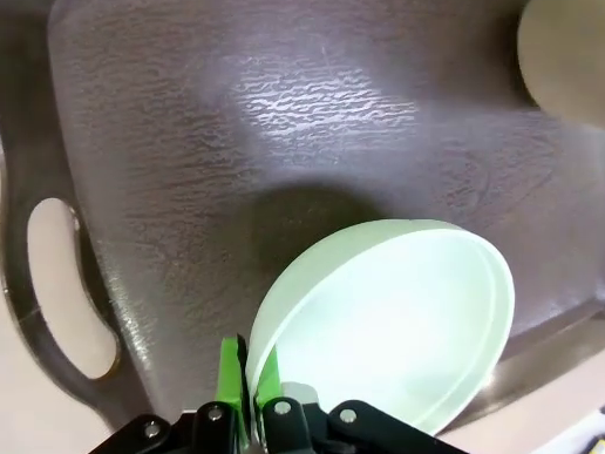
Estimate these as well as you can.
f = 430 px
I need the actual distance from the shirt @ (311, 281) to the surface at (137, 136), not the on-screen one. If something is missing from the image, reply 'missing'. missing
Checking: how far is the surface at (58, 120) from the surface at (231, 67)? 0.072 m
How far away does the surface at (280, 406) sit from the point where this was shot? 0.111 m
